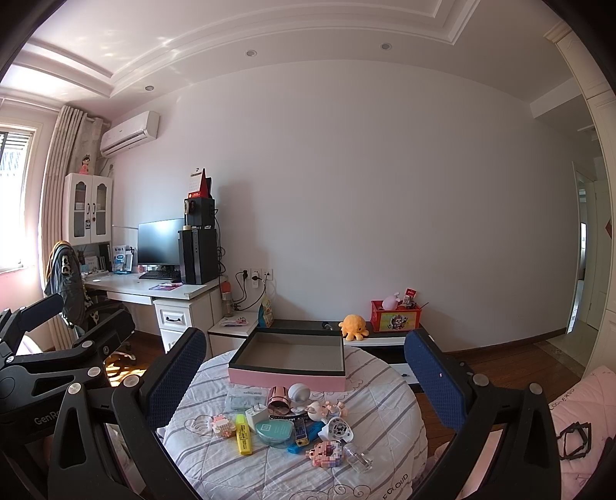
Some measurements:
distance camera the round table at pixel (389, 407)
A rough figure will do.
Close to 0.4 metres.
Roughly how far is the round table at pixel (389, 407) from the pink block toy at pixel (224, 424) in the actual scene? A rough figure will do.
Best guess: 0.3 metres.
Compute the norm of the vector from the pink tray at pixel (289, 375) to point (372, 347). A rough figure will do.
I get 1.0 metres.
Check whether the distance from the camera to point (365, 154) exceeds 1.1 metres. Write 1 for yes and 0 for no.
1
